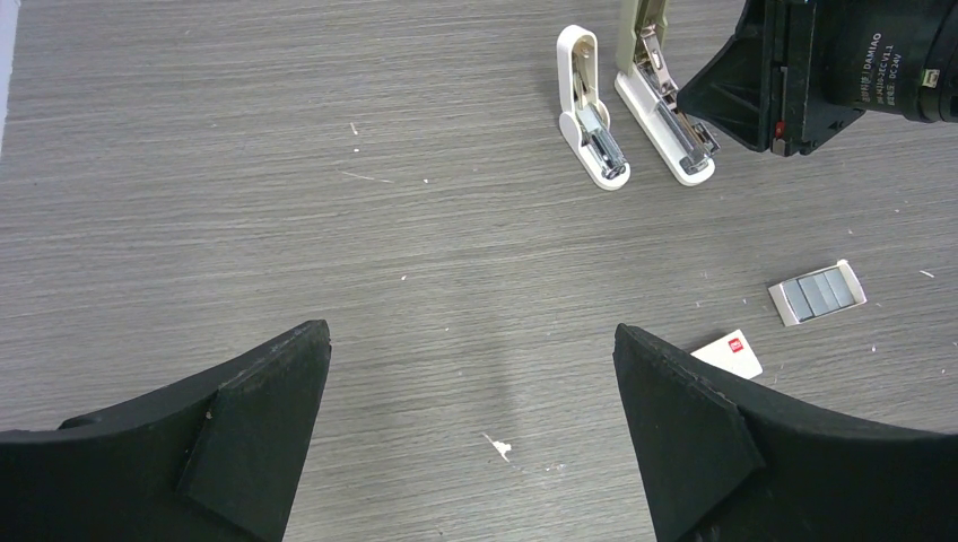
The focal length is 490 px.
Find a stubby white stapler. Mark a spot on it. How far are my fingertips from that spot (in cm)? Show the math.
Where the fingertips would meet: at (468, 332), depth ≈ 14.9 cm
Stubby white stapler: at (583, 119), depth ≈ 34.6 cm
Ahead = object depth − fingertip depth = 34.6 − 14.9 = 19.7 cm
Right of the fingertips ≈ 7.8 cm
Down from the fingertips ≈ -12.7 cm
Distance = √(ahead² + right² + down²) = √(19.7² + 7.8² + (-12.7)²) = 24.7 cm
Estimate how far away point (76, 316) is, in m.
0.31
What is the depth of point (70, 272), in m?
0.32
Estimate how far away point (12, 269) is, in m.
0.32
